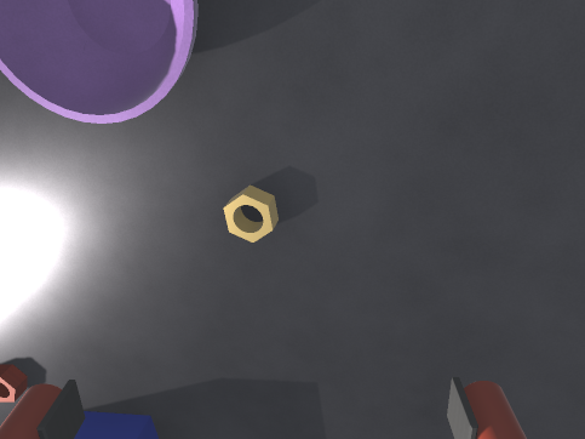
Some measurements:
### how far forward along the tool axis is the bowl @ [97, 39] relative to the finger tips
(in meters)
0.086 meters

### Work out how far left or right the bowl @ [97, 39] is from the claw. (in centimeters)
Left 6.8 centimeters

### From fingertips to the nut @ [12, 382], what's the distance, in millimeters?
215 millimeters

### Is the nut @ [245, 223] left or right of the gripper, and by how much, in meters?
Left 0.015 meters

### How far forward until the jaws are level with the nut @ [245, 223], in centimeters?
8.0 centimeters

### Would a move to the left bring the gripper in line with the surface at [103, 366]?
Yes

